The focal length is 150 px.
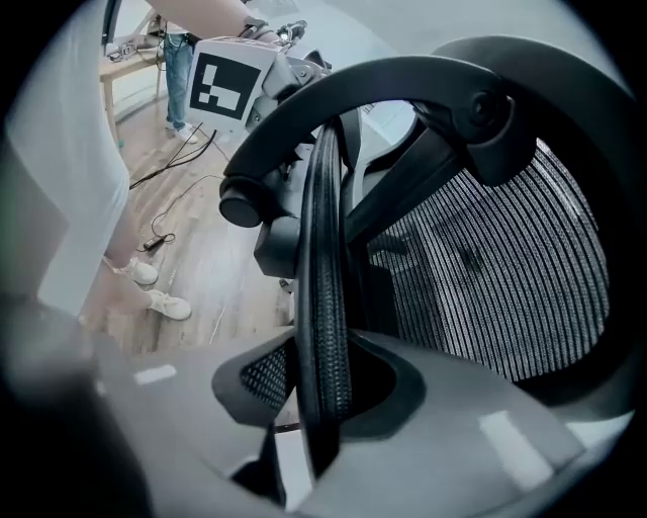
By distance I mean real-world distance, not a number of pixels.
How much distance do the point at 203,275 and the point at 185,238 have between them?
297mm

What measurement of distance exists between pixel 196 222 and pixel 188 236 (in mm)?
125

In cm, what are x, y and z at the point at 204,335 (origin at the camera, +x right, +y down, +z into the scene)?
(-69.9, 46.8, 70.4)

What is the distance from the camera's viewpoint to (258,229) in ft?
3.853

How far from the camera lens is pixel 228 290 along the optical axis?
889mm

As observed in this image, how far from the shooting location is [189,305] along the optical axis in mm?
714

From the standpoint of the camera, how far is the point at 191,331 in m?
0.667

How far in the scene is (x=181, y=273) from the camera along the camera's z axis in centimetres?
74.2

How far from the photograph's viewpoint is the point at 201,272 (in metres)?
0.823

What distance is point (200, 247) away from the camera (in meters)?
0.869

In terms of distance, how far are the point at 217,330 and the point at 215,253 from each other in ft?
1.642

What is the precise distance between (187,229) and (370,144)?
2.711 meters

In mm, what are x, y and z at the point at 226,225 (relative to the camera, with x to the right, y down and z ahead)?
(-733, -230, 1035)

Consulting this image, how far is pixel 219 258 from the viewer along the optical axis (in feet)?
3.037

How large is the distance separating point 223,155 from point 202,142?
1.054 ft

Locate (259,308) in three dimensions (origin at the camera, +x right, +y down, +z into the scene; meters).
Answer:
(-0.438, 0.355, 0.962)

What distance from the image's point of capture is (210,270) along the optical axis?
33.96 inches
